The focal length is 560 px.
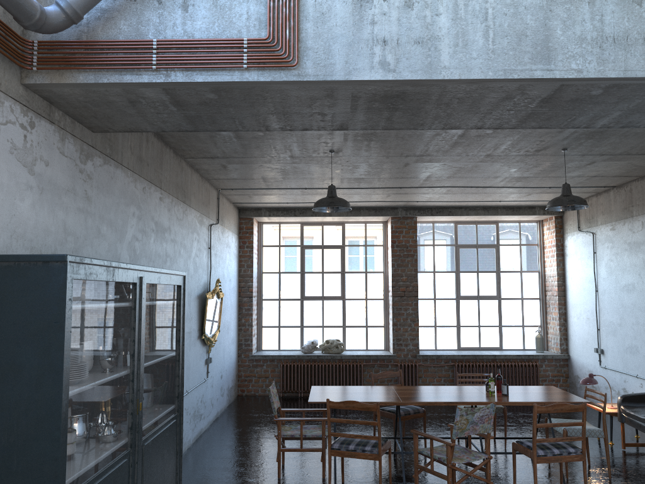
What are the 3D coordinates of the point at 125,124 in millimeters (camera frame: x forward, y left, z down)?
(4416, 1556, -929)

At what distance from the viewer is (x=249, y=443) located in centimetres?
780

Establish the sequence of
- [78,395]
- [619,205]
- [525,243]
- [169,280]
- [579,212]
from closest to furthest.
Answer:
[78,395], [169,280], [619,205], [579,212], [525,243]

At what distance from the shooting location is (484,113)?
4181 millimetres

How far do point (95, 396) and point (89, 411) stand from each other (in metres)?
0.10

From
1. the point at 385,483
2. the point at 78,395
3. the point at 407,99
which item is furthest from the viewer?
the point at 385,483

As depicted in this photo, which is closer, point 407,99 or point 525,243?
point 407,99

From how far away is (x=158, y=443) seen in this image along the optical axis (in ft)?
14.6

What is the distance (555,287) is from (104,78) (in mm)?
10501

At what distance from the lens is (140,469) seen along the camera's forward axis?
13.2ft

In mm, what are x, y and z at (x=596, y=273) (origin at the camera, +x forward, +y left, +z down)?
(10225, -5021, 571)

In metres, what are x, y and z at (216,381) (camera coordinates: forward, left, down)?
(9.51, 1.80, 2.38)

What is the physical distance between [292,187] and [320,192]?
68 centimetres

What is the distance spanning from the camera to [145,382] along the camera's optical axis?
13.8 ft

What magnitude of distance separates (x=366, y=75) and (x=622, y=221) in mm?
7507

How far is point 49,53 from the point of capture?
3.54 m

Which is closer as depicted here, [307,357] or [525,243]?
[307,357]

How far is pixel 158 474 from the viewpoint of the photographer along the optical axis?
4.45 meters

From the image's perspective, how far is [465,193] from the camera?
10.2 m

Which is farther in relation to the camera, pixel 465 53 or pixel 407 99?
pixel 407 99

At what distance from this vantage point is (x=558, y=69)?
349 centimetres

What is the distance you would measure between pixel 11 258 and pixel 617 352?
952cm

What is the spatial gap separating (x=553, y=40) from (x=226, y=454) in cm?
618
